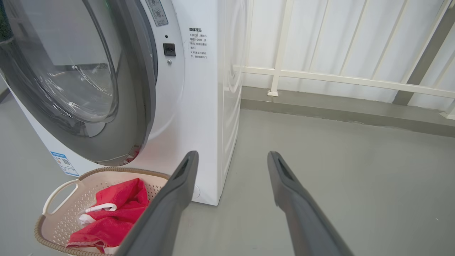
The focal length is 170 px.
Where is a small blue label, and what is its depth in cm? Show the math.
Location: (63, 164)
Edge pixels: (56, 152), (73, 176)
Size in the image = √((73 − 56)² + (176 − 152)²) = 29 px
Physical size ≈ 10.8 cm
Distance = focal length × physical size / size in the image = 170 × 10.8 / 29 = 63.3 cm
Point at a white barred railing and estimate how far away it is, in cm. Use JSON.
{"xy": [319, 78], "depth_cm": 112.7}
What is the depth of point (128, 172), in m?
0.526
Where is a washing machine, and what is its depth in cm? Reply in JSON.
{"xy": [203, 106], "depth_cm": 36.5}
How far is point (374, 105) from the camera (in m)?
1.158
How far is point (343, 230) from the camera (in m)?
0.529
